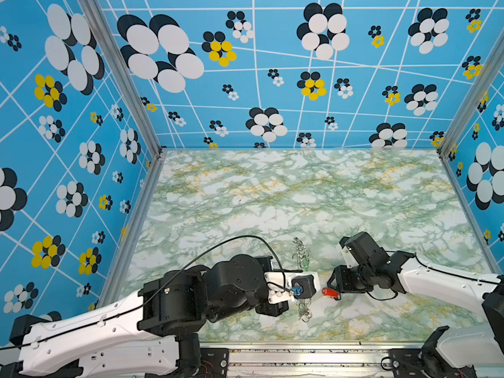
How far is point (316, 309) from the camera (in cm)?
83.4
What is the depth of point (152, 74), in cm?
100.3
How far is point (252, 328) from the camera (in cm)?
80.9
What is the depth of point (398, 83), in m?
1.034
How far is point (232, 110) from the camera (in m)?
1.117
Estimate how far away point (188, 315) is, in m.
0.410
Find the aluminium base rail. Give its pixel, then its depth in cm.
(278, 376), 73.7 cm
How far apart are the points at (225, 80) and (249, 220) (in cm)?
48.3
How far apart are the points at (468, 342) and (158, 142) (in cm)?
117.6
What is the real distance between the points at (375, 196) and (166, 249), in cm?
73.4
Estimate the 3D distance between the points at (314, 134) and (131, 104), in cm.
68.5
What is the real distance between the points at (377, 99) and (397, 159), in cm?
25.9
